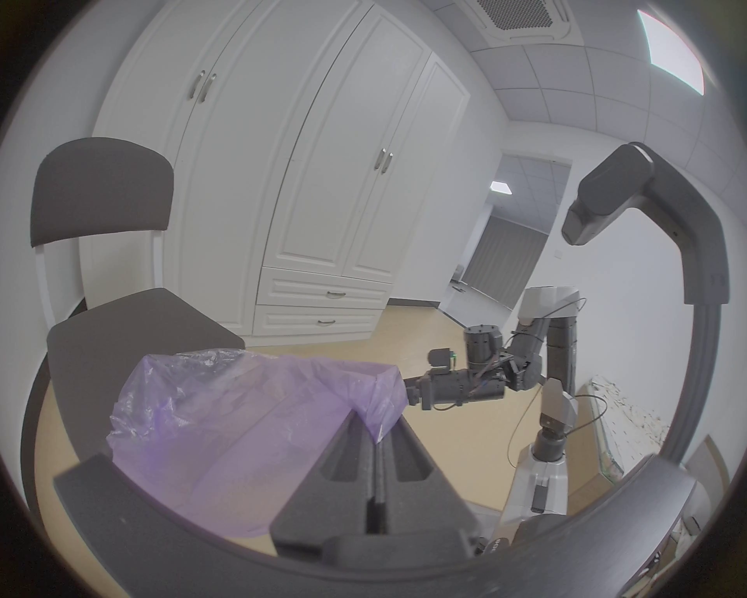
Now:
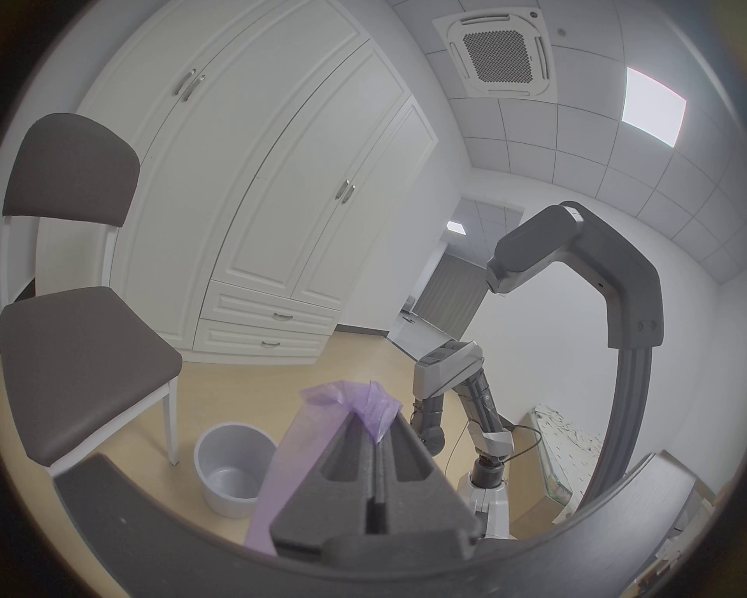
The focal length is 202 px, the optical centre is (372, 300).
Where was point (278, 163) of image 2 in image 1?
[310, 143]
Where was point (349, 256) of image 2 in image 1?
[396, 227]
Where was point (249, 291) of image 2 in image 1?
[301, 273]
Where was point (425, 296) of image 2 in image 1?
[474, 264]
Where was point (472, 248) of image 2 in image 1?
[520, 209]
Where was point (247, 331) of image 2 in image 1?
[303, 312]
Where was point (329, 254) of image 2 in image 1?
[375, 227]
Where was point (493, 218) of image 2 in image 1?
[539, 173]
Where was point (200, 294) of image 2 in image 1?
[254, 282]
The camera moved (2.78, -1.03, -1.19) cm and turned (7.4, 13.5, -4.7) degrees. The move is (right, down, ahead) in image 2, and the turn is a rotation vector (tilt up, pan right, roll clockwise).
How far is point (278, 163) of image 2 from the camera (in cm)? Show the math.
In image 1: (310, 143)
Lens distortion: too large to triangulate
Estimated depth ≈ 64.9 cm
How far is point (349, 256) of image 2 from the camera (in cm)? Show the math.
In image 1: (396, 227)
Lens distortion: small
With the camera's turn undone = (396, 227) rotated by (-7.4, -13.5, 4.7) degrees = (353, 256)
Disparity in x = 353 - 349 = 4 px, too small to triangulate
Estimated depth ≈ 113.3 cm
